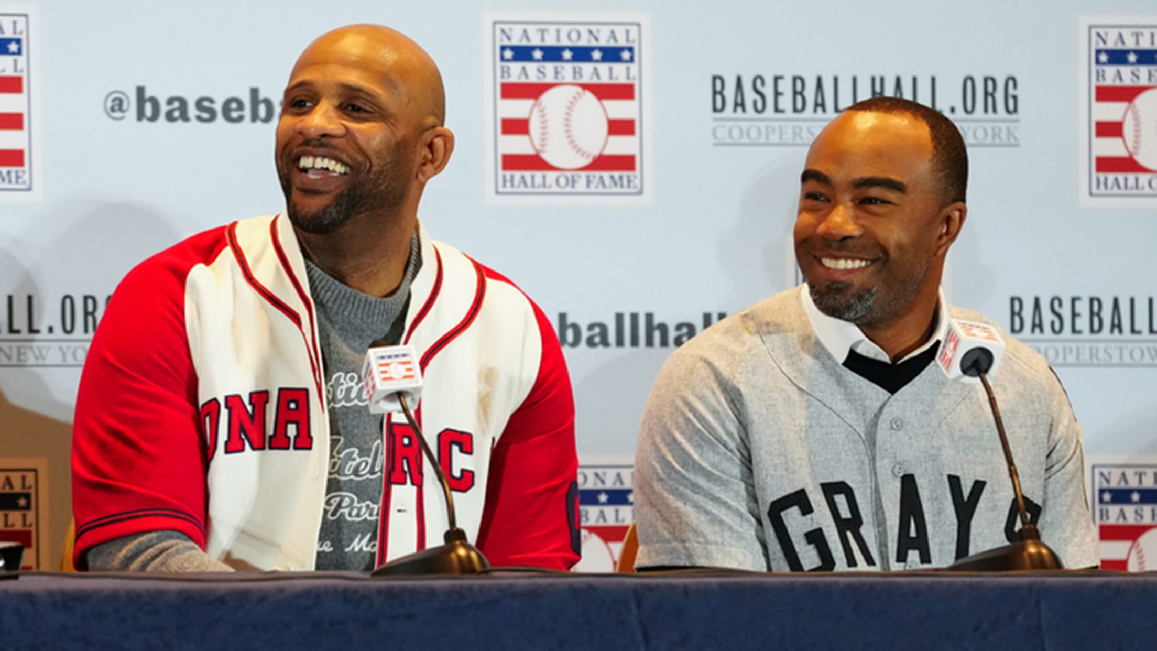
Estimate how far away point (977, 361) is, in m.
7.054
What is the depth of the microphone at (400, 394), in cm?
692.5
